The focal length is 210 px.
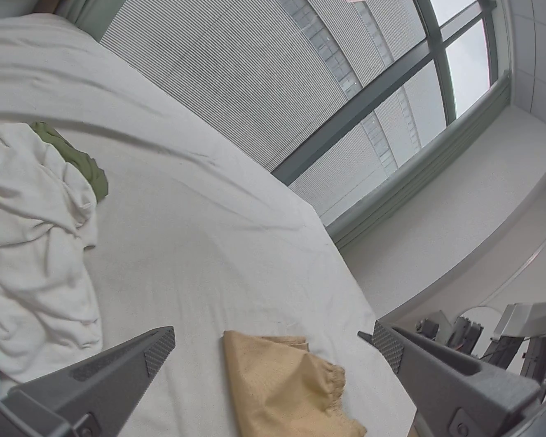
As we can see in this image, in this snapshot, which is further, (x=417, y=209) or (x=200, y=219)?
(x=417, y=209)

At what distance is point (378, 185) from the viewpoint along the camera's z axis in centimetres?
173.8

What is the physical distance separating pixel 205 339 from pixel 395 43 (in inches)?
72.30

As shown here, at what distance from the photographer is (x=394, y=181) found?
162.6cm

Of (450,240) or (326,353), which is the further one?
(450,240)

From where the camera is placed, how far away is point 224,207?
555 millimetres

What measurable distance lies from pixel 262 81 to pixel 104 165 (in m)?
1.05

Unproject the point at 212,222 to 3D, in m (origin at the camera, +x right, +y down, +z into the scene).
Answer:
(-0.135, 0.010, 0.467)

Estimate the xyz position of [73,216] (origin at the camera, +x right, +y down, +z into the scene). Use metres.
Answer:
(-0.234, -0.003, 0.193)

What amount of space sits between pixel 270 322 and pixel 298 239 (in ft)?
1.59

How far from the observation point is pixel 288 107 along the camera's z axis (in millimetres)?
1230

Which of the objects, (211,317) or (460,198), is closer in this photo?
(211,317)

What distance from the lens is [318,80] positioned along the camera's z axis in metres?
1.16

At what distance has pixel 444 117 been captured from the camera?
5.134 ft

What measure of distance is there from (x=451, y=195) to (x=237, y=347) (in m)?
2.19

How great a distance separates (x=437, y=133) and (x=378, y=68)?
39.11 inches

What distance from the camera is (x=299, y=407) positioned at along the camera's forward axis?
0.26 meters

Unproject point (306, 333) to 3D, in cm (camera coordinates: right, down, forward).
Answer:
(7.8, 26.4, 45.0)

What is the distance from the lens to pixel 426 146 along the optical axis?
1.54 m

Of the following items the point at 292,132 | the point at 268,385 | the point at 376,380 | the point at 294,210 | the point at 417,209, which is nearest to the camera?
the point at 268,385

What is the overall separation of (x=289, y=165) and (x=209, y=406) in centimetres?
140.2

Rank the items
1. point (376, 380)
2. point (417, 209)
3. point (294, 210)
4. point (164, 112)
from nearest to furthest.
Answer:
point (376, 380)
point (164, 112)
point (294, 210)
point (417, 209)

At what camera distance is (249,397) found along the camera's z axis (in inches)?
8.49
